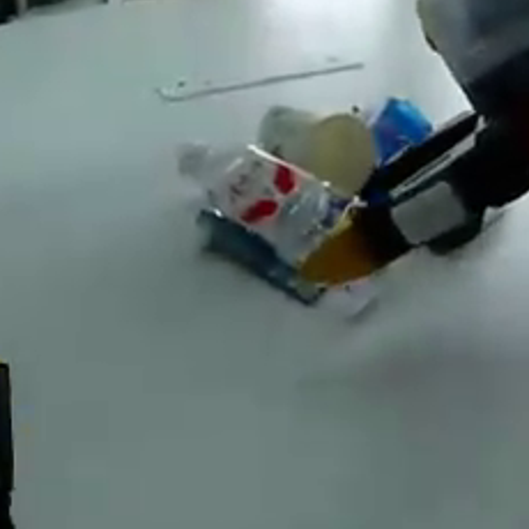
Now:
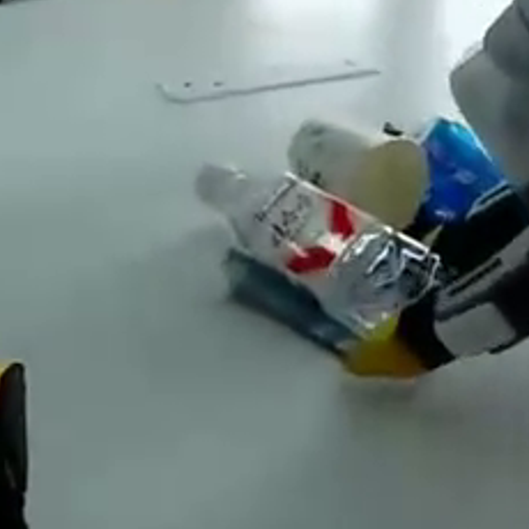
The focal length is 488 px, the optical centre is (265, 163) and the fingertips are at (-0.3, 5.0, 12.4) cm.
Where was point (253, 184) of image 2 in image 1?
[224, 158]
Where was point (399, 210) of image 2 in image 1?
[350, 176]
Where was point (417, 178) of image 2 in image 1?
[367, 151]
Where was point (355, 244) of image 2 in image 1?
[296, 196]
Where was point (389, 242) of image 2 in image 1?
[327, 193]
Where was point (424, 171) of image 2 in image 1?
[374, 146]
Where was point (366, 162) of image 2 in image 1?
[316, 133]
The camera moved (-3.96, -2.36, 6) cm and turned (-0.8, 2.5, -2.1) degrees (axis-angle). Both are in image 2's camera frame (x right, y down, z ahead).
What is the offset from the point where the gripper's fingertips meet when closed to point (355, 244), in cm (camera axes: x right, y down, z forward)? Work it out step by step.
Match in image 1: (296, 196)
Lens distortion: small
Corrected for the turn = (296, 196) rotated by (0.8, -2.5, 2.1) degrees = (274, 190)
Disparity in x = 274 - 355 = -81 px
Pixels from centre = 274 - 265 = 9 px
Depth = (focal length * move right - pixels from centre * move ahead) / disparity = (488 * (-3.96) - 9 * 6) / (-81) = (-1932.48 - 54) / (-81) = -1986.48 / (-81) = 24.5 cm
Right of the camera ≈ 4.6 cm
Down from the camera ≈ 4.2 cm
Offset = (right, down, depth) - fingertips = (4.6, 4.2, 24.5) - (-0.3, 5.0, 12.4) = (4.9, -0.8, 12.1) cm
Would closing now pinch that exact spot? no
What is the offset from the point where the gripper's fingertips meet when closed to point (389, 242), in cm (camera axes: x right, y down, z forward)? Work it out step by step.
Match in image 1: (327, 193)
Lens distortion: small
Corrected for the turn = (327, 193) rotated by (0.8, -2.5, 2.1) degrees = (304, 188)
Disparity in x = 304 - 389 = -85 px
Pixels from centre = 304 - 265 = 39 px
Depth = (focal length * move right - pixels from centre * move ahead) / disparity = (488 * (-3.96) - 39 * 6) / (-85) = (-1932.48 - 234) / (-85) = -2166.48 / (-85) = 25.5 cm
Right of the camera ≈ 6.7 cm
Down from the camera ≈ 4.3 cm
Offset = (right, down, depth) - fingertips = (6.7, 4.3, 25.5) - (-0.3, 5.0, 12.4) = (7.0, -0.7, 13.1) cm
Would closing now pinch that exact spot? no
